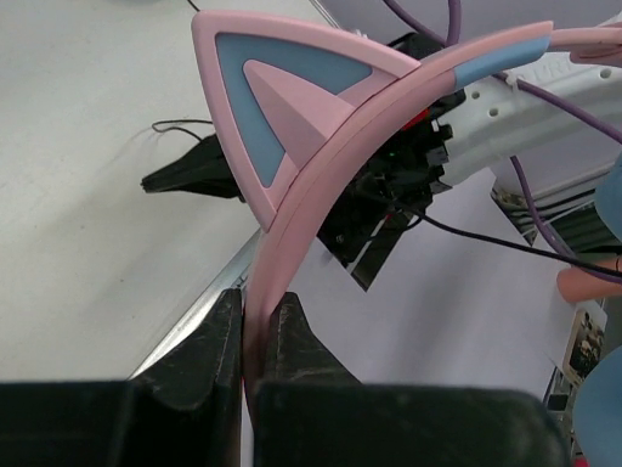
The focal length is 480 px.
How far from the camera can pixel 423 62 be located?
0.370 ft

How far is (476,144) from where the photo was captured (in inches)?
18.72

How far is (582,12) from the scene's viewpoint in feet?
2.181

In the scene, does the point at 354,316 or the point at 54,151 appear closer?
the point at 54,151

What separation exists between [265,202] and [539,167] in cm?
82.6

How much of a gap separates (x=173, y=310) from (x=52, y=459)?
477mm

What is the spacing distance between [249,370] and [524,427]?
0.093 meters

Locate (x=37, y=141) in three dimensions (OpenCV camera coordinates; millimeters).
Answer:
(-273, -92, 458)

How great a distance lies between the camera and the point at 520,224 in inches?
35.08

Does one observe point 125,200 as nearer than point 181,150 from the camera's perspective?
Yes

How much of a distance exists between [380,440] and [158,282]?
1.585 feet

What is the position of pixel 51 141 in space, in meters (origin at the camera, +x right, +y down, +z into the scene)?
(-0.262, -0.093, 0.466)

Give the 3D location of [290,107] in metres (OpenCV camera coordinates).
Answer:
(-0.005, -0.029, 0.112)

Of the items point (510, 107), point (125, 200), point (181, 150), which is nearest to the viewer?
point (510, 107)

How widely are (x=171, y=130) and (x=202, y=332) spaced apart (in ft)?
1.599

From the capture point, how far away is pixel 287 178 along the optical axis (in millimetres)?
116

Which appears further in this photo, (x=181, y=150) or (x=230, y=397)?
(x=181, y=150)

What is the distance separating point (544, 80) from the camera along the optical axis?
0.410 metres

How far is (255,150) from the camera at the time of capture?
0.375 ft

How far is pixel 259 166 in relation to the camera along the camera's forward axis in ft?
0.378

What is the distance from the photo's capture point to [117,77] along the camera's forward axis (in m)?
0.530

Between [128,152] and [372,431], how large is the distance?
0.529 m

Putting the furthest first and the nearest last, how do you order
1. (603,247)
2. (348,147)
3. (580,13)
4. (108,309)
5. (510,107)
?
(603,247), (580,13), (108,309), (510,107), (348,147)
